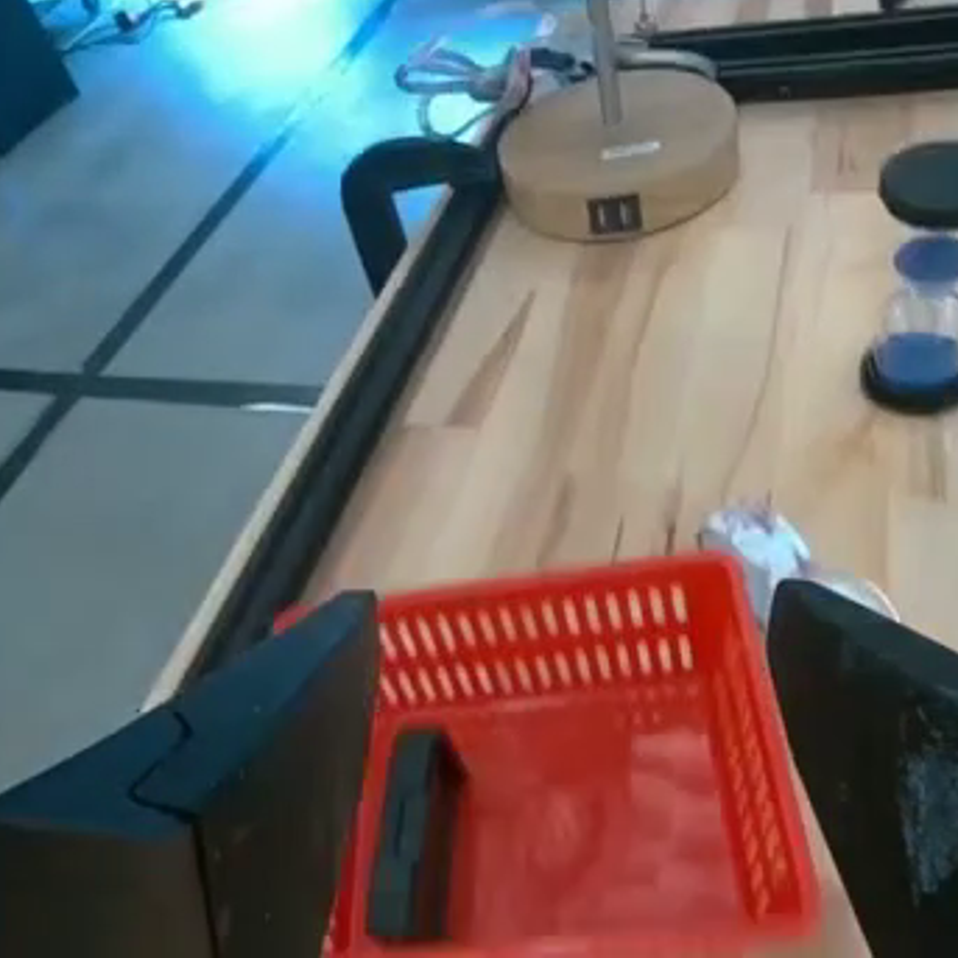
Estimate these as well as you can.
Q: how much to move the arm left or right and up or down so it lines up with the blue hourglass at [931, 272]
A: Right 149 mm / up 8 mm.
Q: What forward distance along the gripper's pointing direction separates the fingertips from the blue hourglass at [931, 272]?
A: Approx. 244 mm.
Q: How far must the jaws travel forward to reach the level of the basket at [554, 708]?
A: Approx. 172 mm.
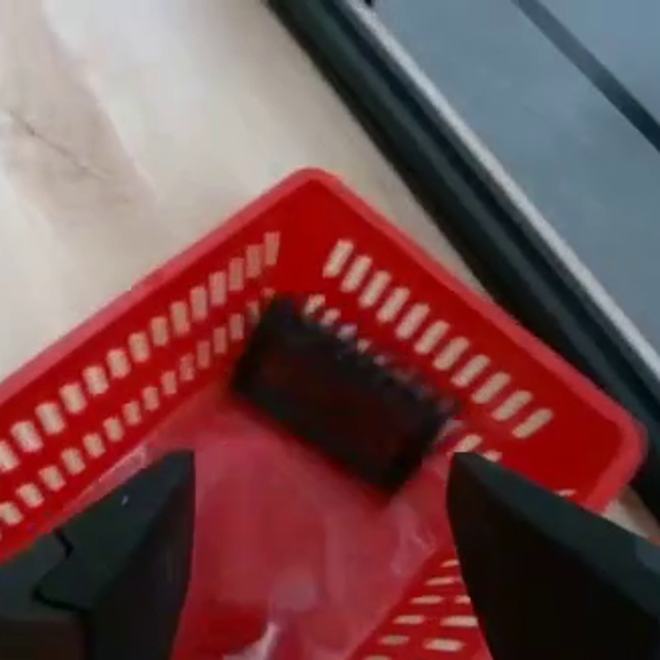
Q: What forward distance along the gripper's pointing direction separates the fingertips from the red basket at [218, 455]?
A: Approx. 81 mm.
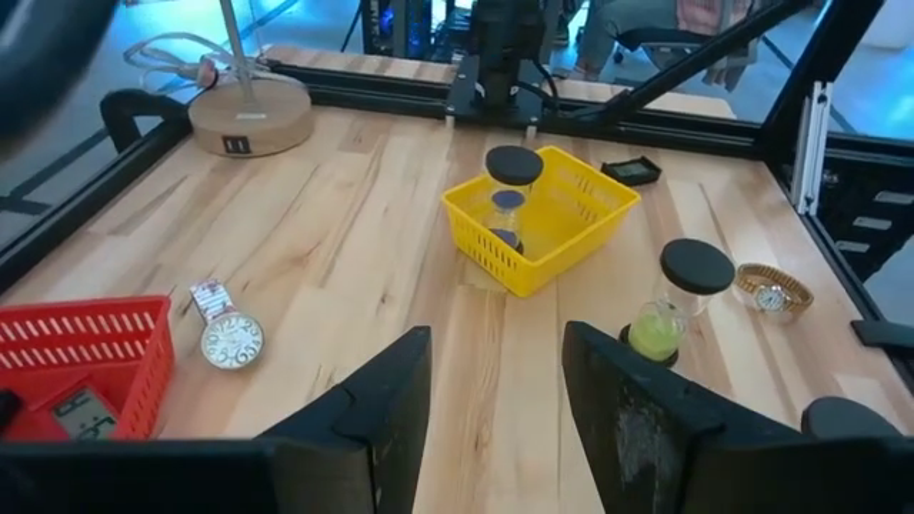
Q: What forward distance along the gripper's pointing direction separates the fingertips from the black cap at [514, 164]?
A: Approx. 274 mm.
